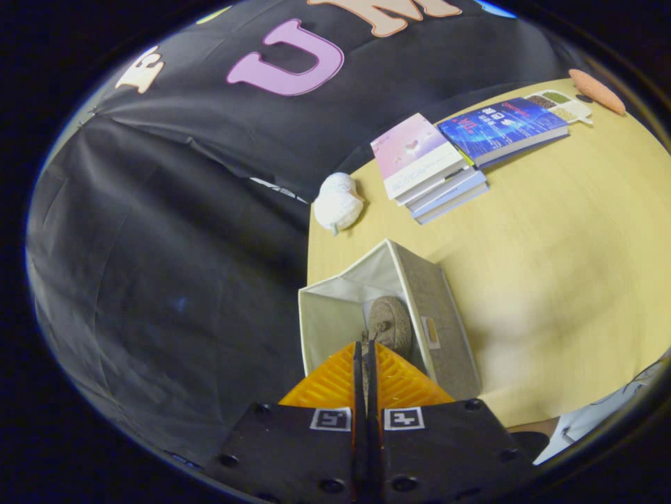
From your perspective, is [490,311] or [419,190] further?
[419,190]

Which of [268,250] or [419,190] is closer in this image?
[419,190]

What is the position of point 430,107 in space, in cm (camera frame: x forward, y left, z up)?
(57.0, -28.7, 56.2)

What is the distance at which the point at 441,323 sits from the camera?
0.245 m

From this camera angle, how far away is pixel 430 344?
0.194m

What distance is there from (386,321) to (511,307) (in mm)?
200

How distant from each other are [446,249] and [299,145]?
0.654m

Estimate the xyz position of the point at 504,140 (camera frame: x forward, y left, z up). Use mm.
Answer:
(285, -294, 243)

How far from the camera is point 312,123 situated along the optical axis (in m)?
0.661

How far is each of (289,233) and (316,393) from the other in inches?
32.30

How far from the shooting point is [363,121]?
655mm

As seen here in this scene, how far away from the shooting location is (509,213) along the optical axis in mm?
311

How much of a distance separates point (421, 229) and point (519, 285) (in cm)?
24.2

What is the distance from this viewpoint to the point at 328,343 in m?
0.342

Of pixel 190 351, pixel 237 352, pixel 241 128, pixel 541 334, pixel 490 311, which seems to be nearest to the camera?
pixel 541 334

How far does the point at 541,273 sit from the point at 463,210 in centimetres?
20.9

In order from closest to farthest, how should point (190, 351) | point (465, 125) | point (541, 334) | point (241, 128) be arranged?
point (541, 334)
point (465, 125)
point (190, 351)
point (241, 128)

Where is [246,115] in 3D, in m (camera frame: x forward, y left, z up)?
(0.604, 0.325, 0.529)

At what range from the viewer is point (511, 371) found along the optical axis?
8.33 inches

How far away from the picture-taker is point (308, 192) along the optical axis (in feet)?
3.106

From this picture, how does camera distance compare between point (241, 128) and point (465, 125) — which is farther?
point (241, 128)

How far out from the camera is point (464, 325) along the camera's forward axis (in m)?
0.308

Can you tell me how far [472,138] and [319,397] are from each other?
49.5 cm
